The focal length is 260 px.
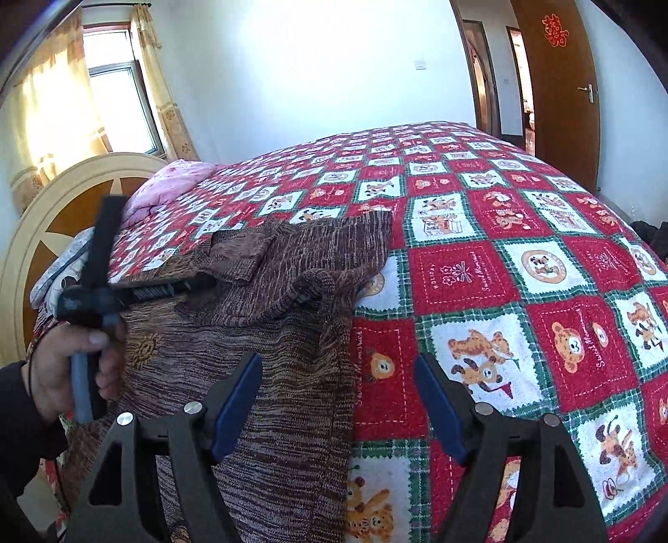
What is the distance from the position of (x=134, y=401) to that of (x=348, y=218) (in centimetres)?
32.7

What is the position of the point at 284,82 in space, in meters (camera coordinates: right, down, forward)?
(-0.452, -1.744, 1.619)

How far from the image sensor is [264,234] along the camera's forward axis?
34.6 cm

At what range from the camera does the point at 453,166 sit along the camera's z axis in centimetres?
43.6

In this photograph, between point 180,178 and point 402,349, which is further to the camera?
point 180,178

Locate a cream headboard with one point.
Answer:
(42, 234)

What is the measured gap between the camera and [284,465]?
0.406 ft

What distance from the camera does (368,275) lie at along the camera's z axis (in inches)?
9.37

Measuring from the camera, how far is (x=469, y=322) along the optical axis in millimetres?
171

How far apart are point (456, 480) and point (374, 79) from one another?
2.327 meters

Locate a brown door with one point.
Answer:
(560, 92)

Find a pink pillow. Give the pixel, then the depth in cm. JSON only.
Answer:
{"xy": [171, 184], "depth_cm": 107.8}

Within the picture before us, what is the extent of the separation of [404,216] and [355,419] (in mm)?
262

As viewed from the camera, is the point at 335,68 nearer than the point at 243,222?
No

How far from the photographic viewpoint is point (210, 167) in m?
1.324

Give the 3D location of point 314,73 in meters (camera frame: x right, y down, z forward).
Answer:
(-0.188, -1.769, 1.562)

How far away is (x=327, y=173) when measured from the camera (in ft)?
1.743

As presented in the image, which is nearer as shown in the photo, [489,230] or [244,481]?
[244,481]

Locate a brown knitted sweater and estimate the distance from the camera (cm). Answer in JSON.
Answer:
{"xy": [267, 359], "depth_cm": 18.8}

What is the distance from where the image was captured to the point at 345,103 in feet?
5.657

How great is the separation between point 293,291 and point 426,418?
0.475 ft
